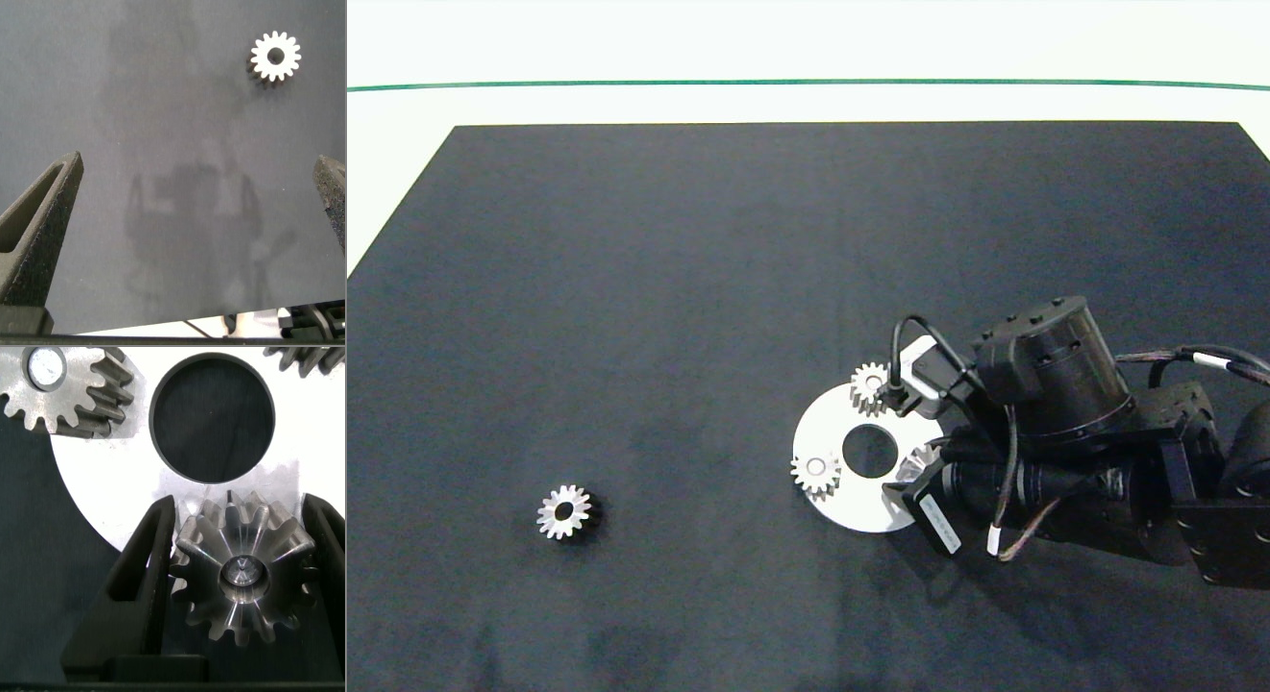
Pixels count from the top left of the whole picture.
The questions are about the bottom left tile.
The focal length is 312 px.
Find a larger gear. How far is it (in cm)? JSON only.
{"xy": [241, 577], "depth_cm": 10.3}
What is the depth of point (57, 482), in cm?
14.3
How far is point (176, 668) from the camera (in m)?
0.06
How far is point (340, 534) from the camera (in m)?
0.10
